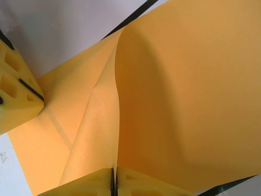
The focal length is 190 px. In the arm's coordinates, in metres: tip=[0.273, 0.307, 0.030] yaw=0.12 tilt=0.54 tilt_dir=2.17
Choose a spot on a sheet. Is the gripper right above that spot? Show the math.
Sheet: pixel (189, 85)
Where the gripper would land: (122, 167)
Error right in the image ≈ 0.037 m
Error up in the image ≈ 0.045 m
Image right, in the arm's axes = (cos(yaw), sin(yaw)) = (cos(0.12), sin(0.12)) = (0.993, 0.120)
Image up, in the arm's axes = (-sin(yaw), cos(yaw)) = (-0.120, 0.993)
Move = error right × image right + error up × image up = 0.037 × (0.993, 0.120) + 0.045 × (-0.120, 0.993) = (0.031, 0.049) m
Target = tip + move = (0.273, 0.307) + (0.031, 0.049) = (0.304, 0.356) m
Length of the move = √(0.031² + 0.049²) = 0.058 m
Lined up (within 0.02 m)? 0.058 ≥ 0.02, so no
